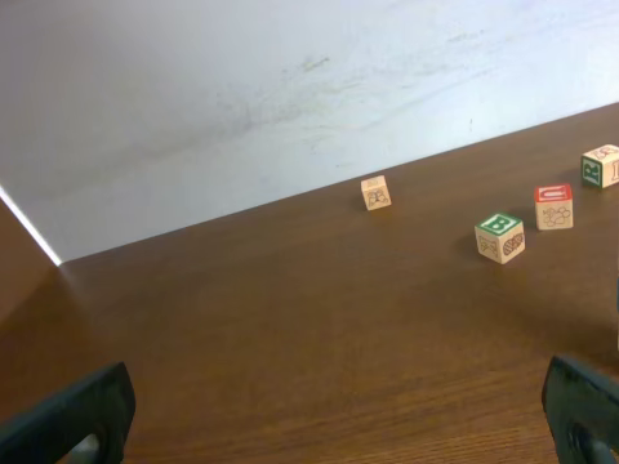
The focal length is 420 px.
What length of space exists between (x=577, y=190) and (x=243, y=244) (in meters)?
0.40

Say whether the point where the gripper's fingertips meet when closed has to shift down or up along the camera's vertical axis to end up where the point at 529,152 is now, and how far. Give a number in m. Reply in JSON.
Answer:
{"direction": "up", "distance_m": 0.135}

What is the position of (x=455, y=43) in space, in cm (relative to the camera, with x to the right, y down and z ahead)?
(18.8, -24.3, 52.4)

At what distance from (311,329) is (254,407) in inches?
3.28

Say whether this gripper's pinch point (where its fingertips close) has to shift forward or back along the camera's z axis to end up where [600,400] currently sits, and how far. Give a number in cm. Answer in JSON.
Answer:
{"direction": "back", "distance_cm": 2.4}

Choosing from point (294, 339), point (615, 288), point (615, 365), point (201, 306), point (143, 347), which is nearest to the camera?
point (615, 365)

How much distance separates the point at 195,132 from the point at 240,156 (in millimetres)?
70

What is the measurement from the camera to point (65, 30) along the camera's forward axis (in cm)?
55.4

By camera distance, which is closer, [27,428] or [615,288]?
[27,428]

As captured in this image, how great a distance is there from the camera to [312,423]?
292 millimetres

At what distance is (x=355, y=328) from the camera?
0.36m

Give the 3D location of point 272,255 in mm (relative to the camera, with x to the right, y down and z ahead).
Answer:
(-43, 29, 511)

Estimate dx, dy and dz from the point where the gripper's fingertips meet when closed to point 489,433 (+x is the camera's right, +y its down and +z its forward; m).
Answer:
(0.101, 0.086, 0.145)

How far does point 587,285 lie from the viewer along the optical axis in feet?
1.00

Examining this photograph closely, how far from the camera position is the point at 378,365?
31.4cm

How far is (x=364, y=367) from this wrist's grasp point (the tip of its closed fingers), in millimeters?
235

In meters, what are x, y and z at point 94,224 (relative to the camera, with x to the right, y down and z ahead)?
(-0.342, -0.011, 0.695)

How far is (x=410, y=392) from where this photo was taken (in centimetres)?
28.4

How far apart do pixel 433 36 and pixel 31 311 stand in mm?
662

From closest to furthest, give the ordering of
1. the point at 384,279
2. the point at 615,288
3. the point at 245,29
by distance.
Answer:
the point at 615,288 → the point at 384,279 → the point at 245,29

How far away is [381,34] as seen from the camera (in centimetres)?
52.5

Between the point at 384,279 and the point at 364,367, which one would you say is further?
the point at 384,279

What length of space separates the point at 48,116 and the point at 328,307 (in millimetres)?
499

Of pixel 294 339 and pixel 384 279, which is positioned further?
pixel 384 279

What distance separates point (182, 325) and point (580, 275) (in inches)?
14.97

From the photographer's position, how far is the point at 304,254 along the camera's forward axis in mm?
487

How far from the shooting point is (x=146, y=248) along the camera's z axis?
0.67m
